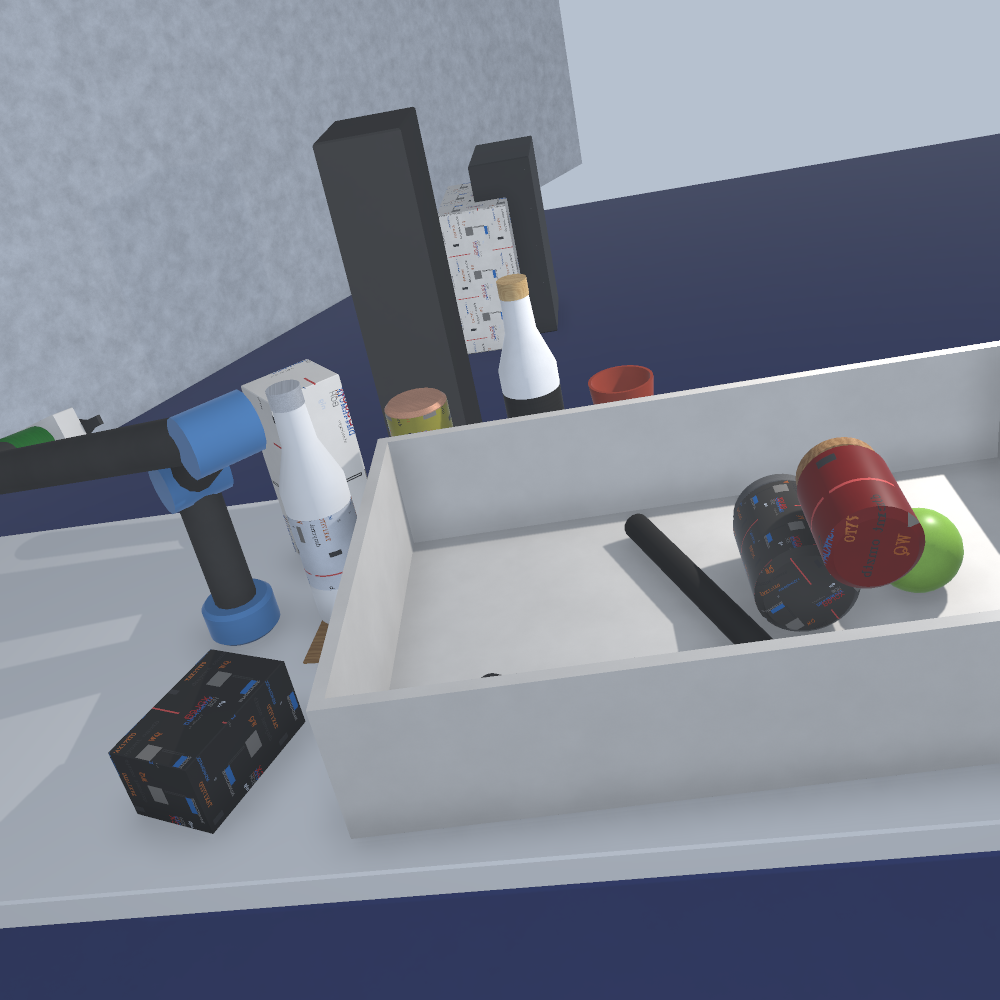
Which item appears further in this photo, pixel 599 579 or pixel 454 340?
pixel 454 340

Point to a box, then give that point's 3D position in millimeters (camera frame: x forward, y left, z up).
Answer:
(208,739), at (797, 215, -177)

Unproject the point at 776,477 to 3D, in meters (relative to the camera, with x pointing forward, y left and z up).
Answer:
(0.932, -0.238, 0.019)

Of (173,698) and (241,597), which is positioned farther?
(241,597)

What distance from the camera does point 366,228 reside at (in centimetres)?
228.0

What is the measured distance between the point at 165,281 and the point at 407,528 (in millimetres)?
3126

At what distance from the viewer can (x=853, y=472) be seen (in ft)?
2.603

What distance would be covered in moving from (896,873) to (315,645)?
1.106 metres

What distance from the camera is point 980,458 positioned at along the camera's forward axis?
104.4 centimetres

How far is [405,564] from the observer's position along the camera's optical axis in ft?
3.437

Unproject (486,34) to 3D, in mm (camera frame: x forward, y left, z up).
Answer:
(5120, 64, 2206)

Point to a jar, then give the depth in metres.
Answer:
[786, 558], 0.833 metres

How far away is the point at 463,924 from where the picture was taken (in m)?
1.712

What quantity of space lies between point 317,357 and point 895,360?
3.267m

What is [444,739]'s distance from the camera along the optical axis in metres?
0.723

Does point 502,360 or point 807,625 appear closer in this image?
point 807,625

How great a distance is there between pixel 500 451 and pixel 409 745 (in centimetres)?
39.3

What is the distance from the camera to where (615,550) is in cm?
102.5

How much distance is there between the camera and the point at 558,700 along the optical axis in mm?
704
